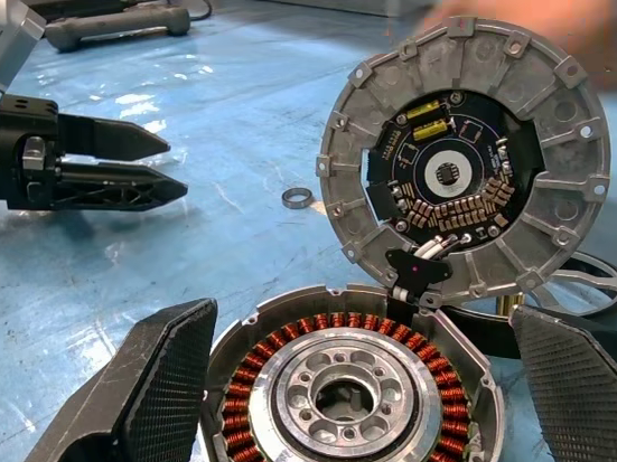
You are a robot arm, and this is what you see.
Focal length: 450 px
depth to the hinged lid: 0.147 meters
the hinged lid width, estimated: 0.090 meters
